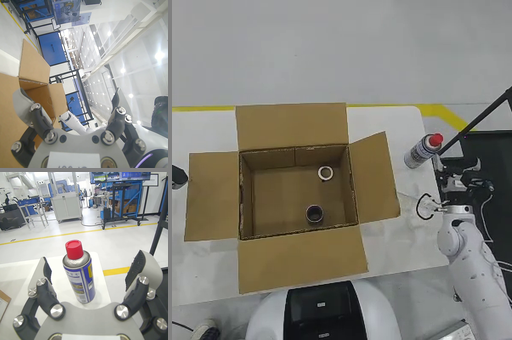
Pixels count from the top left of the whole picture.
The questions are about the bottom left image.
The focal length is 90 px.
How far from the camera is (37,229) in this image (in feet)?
10.240

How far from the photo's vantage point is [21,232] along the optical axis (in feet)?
10.166

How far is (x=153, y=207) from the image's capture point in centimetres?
241.0

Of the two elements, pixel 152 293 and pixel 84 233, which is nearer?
pixel 152 293

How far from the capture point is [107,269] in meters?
1.177

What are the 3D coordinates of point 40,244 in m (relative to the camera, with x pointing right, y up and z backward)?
(-1.065, 0.278, -2.158)

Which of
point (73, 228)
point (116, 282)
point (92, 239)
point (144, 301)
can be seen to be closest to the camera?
point (144, 301)

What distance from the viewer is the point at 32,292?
0.083 metres

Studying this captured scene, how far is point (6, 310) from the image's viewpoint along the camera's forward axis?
11.27 inches

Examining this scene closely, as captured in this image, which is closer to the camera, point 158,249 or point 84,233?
point 158,249

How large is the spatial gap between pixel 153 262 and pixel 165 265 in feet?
4.594

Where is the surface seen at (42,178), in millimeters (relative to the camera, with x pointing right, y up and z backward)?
(-2414, 4371, -4625)

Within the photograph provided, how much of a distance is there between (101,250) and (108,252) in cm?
15.5

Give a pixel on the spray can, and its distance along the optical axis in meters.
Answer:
[78,275], 0.181 meters

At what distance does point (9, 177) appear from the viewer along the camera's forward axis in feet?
12.481

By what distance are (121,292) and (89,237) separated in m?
1.457

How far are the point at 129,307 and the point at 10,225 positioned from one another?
4.754 meters

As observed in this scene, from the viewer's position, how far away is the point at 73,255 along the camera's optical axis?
0.169 metres
